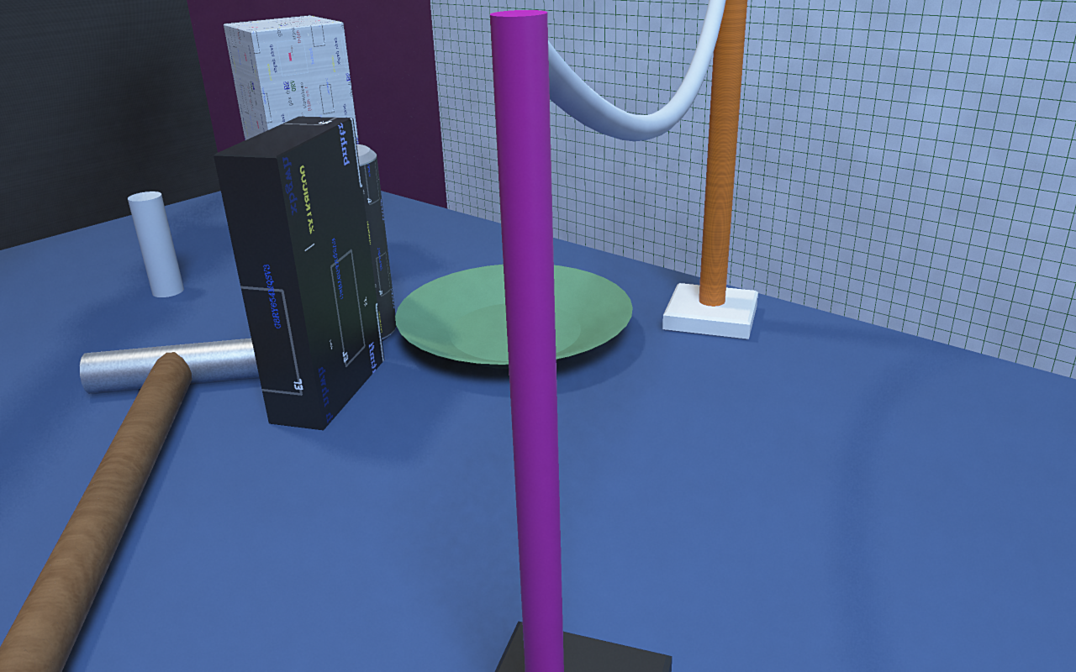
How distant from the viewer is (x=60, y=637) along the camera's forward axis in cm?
34.1

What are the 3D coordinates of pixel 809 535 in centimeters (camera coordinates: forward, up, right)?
(40.9, -9.6, 13.0)

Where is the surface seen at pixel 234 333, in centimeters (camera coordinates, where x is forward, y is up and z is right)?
(62.8, 0.2, -22.4)

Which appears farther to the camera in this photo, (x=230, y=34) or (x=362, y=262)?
(x=230, y=34)

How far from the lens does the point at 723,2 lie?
1.506 feet

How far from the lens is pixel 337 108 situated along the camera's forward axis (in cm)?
68.1

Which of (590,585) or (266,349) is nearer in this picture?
(590,585)

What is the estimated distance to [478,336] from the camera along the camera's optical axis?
0.602m

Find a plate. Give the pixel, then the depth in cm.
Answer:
[478,314], 63.4 cm

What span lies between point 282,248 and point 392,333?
173mm

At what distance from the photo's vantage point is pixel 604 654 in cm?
32.9

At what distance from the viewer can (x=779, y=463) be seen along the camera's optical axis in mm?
463

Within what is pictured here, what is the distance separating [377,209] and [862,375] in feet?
1.098

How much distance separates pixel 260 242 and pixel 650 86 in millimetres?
602

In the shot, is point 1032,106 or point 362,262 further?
point 1032,106

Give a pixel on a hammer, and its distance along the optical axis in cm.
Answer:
(113, 489), 42.0 cm

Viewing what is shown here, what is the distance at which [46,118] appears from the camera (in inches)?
39.40

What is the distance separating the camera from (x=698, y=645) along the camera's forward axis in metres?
0.351

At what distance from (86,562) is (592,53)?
78.2cm
